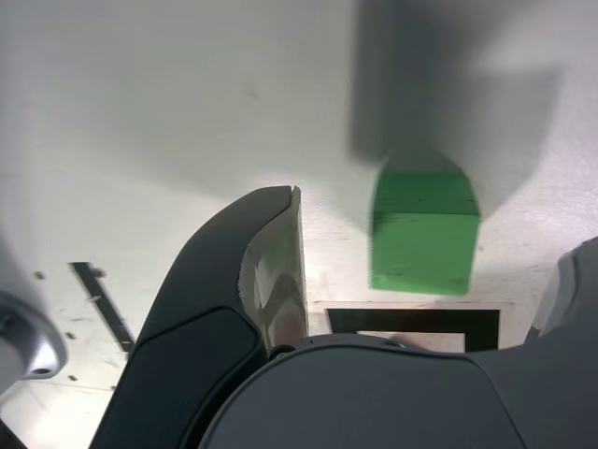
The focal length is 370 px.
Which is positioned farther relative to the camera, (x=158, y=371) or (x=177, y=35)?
(x=177, y=35)

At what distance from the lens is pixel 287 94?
0.17 meters

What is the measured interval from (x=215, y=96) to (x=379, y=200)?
0.312ft

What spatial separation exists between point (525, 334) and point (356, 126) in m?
0.15

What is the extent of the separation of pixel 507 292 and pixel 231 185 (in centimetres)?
15.8

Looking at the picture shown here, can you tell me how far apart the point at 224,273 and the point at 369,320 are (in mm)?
163

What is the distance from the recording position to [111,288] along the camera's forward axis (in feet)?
0.90

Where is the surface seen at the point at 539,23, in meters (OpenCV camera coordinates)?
(0.089, -0.074, 0.133)

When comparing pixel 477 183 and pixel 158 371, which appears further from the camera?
pixel 477 183

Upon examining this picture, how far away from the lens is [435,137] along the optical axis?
161 mm

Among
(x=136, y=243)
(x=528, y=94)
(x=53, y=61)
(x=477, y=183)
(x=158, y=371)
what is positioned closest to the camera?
(x=158, y=371)

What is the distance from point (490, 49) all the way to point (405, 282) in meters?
0.10

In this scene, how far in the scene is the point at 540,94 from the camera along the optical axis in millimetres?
143

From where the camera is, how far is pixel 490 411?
0.164 ft

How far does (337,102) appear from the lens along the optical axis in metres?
0.17

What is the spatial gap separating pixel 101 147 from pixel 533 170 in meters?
0.23

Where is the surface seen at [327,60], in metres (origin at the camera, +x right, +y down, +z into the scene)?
(0.013, -0.071, 0.158)

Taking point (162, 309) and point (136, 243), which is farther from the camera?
point (136, 243)

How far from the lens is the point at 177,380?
0.202 ft

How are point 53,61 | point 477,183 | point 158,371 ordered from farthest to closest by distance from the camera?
1. point 53,61
2. point 477,183
3. point 158,371

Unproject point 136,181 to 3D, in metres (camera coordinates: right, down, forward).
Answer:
(-0.095, -0.026, 0.218)

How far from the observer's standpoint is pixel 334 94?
16.4 cm

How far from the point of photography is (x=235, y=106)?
17.8 centimetres
